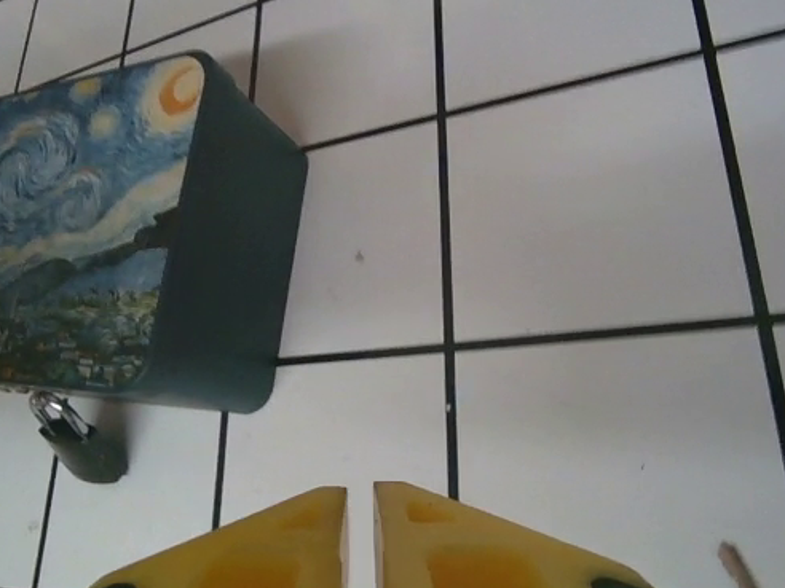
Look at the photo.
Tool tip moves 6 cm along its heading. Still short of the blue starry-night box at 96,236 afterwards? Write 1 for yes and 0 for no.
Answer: 1
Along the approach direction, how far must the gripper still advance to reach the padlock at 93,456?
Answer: Still 138 mm.
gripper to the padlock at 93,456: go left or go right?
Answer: Left, judging by the image.
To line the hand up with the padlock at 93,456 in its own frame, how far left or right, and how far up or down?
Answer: You'd move 110 mm to the left and 113 mm down.
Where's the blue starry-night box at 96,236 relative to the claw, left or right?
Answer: For the blue starry-night box at 96,236, it's left.
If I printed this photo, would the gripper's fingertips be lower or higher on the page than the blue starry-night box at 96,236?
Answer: In the photo, the gripper's fingertips appear lower than the blue starry-night box at 96,236.
